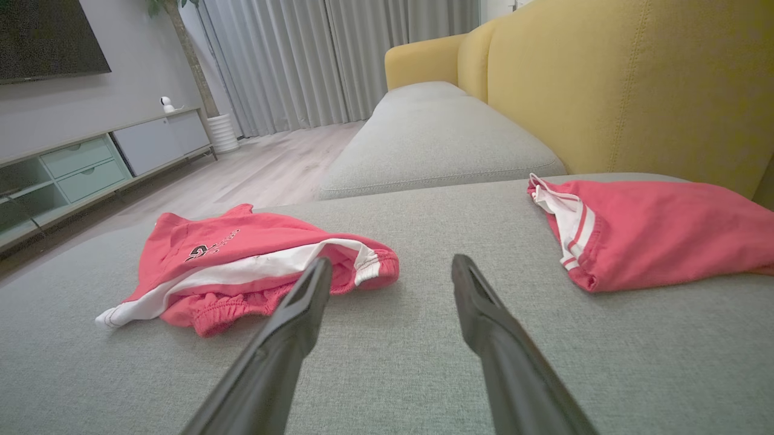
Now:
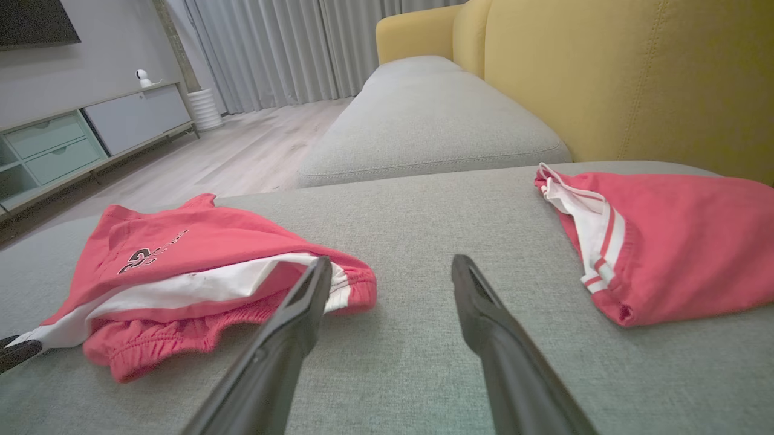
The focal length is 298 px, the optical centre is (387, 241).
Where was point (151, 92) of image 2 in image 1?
[174, 117]
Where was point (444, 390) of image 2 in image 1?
[452, 337]
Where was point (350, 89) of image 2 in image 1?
[360, 113]
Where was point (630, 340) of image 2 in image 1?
[597, 302]
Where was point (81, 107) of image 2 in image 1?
[110, 131]
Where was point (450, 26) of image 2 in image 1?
[454, 54]
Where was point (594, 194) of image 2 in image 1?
[572, 196]
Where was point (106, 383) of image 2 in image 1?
[184, 343]
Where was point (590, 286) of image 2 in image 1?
[567, 265]
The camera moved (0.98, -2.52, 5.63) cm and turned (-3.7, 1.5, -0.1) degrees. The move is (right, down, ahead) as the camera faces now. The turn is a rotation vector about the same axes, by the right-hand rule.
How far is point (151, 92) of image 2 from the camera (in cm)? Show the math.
Same point in image 1: (174, 117)
Lens distortion: small
Without the rotation = (174, 117) rotated by (3.7, -1.5, 0.1) degrees = (156, 91)
Shift in x = 156 - 151 = 5 px, too small to triangulate
Depth by eye: about 221.9 cm
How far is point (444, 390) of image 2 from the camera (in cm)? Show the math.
Same point in image 1: (452, 337)
Lens distortion: small
Without the rotation = (452, 337) rotated by (3.7, -1.5, 0.1) degrees = (443, 316)
Shift in y = 316 - 390 = -74 px
Pixels from centre = 316 - 241 = 75 px
Depth = (focal length * move down - pixels from centre * move ahead) / shift = (298 * (-2.52) - 75 * 5.63) / (-74) = (-750.96 - 422.25) / (-74) = -1173.21 / (-74) = 15.9 cm
